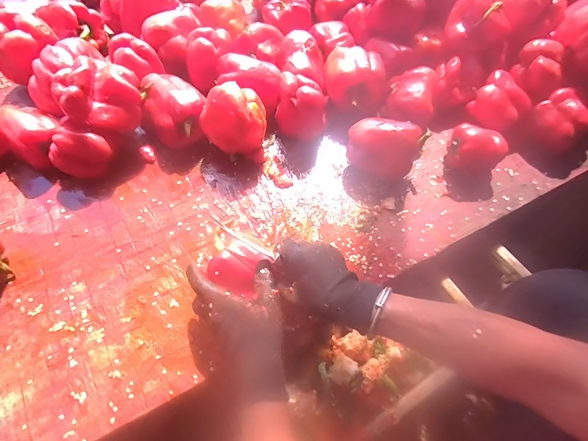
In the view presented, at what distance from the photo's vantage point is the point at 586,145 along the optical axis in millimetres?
584

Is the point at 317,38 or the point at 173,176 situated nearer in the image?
the point at 173,176

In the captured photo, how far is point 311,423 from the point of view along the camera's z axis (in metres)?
0.411

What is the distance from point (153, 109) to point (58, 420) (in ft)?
1.397

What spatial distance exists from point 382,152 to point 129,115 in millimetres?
380

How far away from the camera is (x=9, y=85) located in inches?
24.88

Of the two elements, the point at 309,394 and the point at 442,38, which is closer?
the point at 309,394

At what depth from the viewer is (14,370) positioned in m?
0.408

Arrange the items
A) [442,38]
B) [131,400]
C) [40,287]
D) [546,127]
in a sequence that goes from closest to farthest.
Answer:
[131,400], [40,287], [546,127], [442,38]

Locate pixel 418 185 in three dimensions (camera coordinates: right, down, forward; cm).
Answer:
(19.7, -5.5, 53.5)

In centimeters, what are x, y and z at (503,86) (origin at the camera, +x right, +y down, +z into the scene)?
(32.9, -21.1, 53.2)

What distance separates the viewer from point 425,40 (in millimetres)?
588

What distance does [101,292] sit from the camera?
1.486 feet

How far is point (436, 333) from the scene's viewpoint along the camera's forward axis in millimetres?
324

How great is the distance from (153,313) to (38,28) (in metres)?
0.519

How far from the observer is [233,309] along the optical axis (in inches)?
13.80

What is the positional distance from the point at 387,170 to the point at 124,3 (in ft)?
1.786

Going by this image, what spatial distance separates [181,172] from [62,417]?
0.349 m

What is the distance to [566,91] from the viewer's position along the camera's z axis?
528 mm

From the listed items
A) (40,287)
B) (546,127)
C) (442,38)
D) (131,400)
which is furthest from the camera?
(442,38)

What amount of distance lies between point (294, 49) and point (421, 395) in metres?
0.554

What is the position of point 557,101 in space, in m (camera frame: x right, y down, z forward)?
(0.412, -0.187, 0.529)

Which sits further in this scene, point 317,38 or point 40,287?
point 317,38
